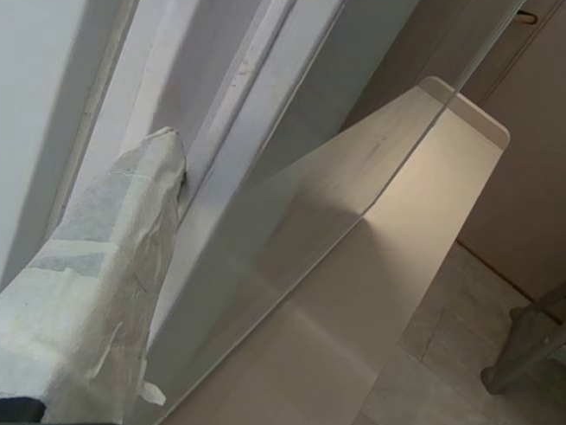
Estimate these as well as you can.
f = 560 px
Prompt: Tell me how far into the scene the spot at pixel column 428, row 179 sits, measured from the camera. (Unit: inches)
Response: around 27.0 inches

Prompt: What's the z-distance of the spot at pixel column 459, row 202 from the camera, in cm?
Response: around 67.6 centimeters

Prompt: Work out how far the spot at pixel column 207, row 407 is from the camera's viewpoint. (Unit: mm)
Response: around 350 millimeters

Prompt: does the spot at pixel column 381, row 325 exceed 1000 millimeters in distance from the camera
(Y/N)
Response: N

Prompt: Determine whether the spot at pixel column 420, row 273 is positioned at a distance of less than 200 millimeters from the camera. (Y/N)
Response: N

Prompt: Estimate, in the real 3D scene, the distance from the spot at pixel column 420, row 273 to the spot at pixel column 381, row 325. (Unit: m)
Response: around 0.100 meters

